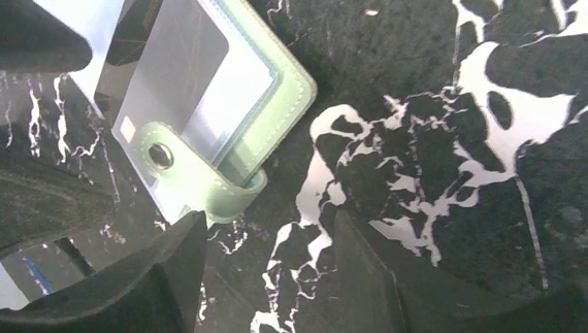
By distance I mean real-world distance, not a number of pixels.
[request] Could you work out the distance between the spot at pixel [469, 46] and the spot at pixel [208, 40]?
[reply] 8 centimetres
[request] So how far is the spot at pixel [532, 129] from the spot at pixel [515, 85]?
[reply] 1 centimetre
[request] Roughly how far is the spot at pixel [296, 257] from the spot at pixel [58, 148] in the actual scene?
[reply] 19 centimetres
[request] Who's farther from the camera here, the spot at pixel [296, 257] or the spot at pixel [532, 129]?
[reply] The spot at pixel [296, 257]
[request] How much distance separates the camera from the spot at pixel [515, 85]?
[reply] 11 centimetres
[request] Quick one: depth of the spot at pixel [208, 40]?
[reply] 15 centimetres
[request] distance from camera to the spot at pixel [156, 65]?
[reply] 17 centimetres
